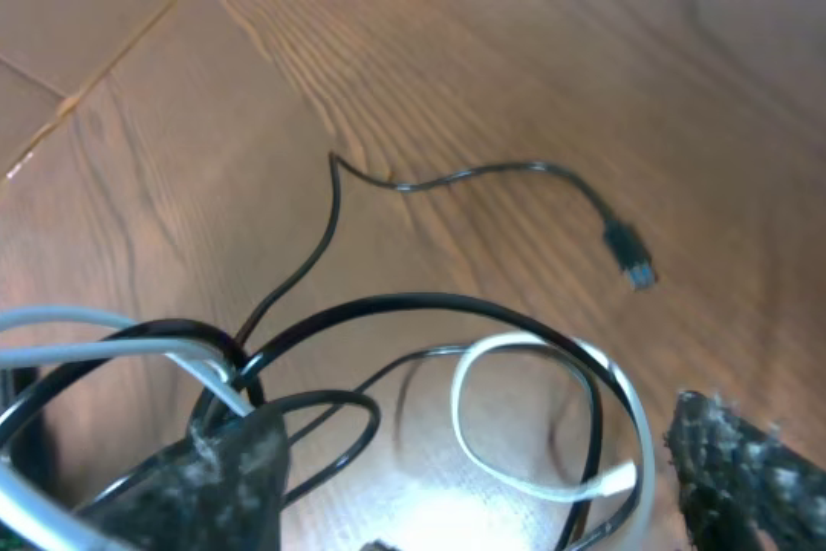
Side offset from my fingertips to the plug at pixel (x=621, y=239)? (Unit: centimetres) Digits only. Use signs: + is left.
Answer: -8.9
How much more must the gripper move forward for its fingers to be level with the plug at pixel (x=621, y=239)? (Unit: centimetres) Digits only.
Answer: 20.1
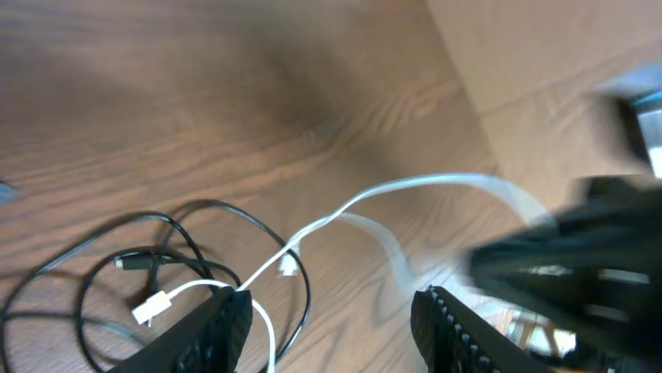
Side offset from my fingertips to the white plug at pixel (x=157, y=304)? (Unit: centimetres) Digits only. Count left as positive.
Answer: 14.7
How much more must the gripper move forward for its fingers to be level with the white plug at pixel (x=157, y=304)? (Unit: centimetres) Digits only.
Answer: 13.8
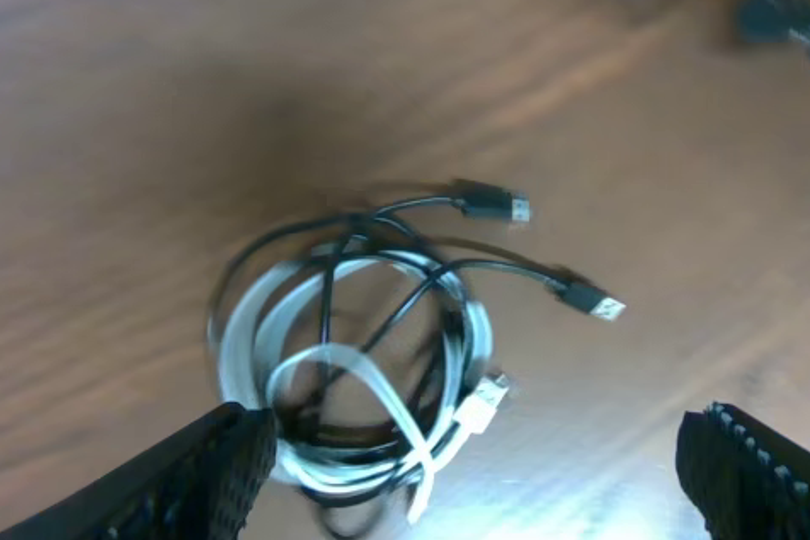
Side offset from my fingertips to the plug at pixel (x=487, y=200)? (Unit: centimetres) Digits only. Use signs: + is left.
Answer: -0.5
How much more must the gripper move forward for its fingers to be level with the plug at pixel (x=487, y=200)? (Unit: centimetres) Digits only.
Answer: 21.7
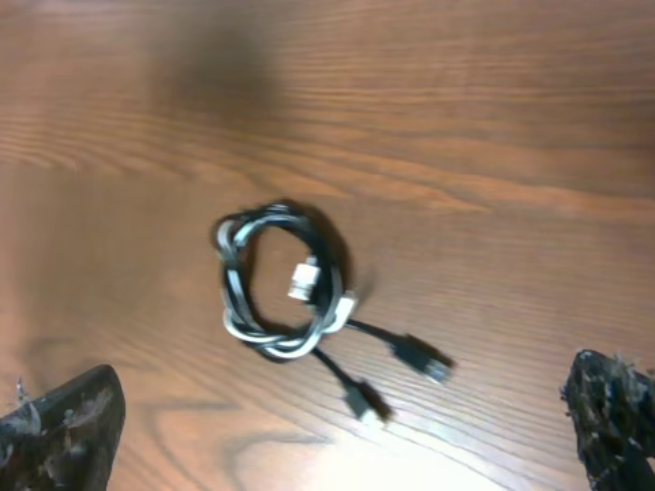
Side offset from my fingertips to the plug at pixel (x=414, y=352)? (Unit: centimetres) Digits only. Count left as positive.
Answer: -5.4
How much more must the gripper move forward for its fingers to be level with the plug at pixel (x=414, y=352)? (Unit: centimetres) Digits only.
Answer: 17.0
